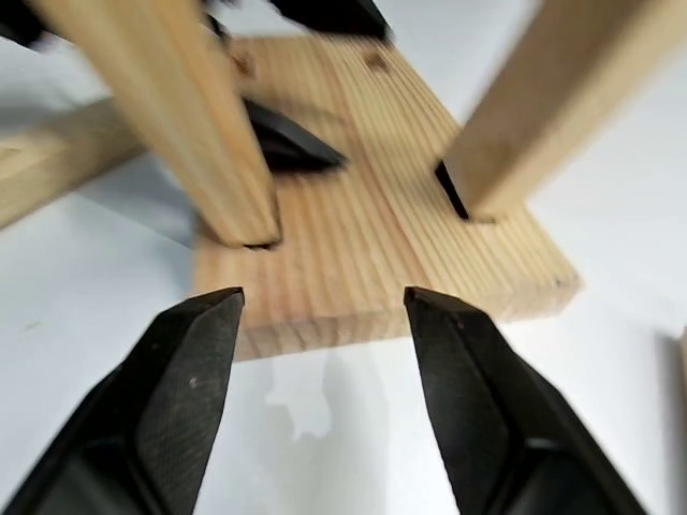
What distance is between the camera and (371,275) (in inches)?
5.03

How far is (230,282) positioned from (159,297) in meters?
0.038

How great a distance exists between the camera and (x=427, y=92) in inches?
8.73

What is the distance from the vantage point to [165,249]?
153 millimetres

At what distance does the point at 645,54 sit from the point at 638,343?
0.380 feet

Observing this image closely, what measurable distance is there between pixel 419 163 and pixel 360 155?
3.1 cm

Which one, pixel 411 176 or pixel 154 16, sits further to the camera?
pixel 411 176

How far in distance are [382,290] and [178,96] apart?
0.087 m

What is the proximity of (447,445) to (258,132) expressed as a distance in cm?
13.2

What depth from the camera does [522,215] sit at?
0.152m

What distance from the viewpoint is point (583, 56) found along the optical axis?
8.6cm

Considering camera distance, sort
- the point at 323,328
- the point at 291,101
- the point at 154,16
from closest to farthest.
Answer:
the point at 154,16
the point at 323,328
the point at 291,101

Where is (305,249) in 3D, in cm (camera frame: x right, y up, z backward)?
(-1.3, 1.1, -13.3)

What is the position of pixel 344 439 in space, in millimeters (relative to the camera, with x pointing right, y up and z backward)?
(2, -56, -112)

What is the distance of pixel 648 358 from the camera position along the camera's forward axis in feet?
0.442

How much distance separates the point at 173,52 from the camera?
73 millimetres

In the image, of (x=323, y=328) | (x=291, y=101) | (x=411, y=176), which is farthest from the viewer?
(x=291, y=101)

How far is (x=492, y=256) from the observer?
0.136 metres

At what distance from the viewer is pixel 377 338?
0.133 metres

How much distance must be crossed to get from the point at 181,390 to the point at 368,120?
181mm

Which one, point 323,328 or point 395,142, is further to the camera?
point 395,142

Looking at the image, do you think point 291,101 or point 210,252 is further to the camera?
point 291,101

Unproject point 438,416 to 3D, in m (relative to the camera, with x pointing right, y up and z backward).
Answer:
(0.024, -0.033, -0.077)
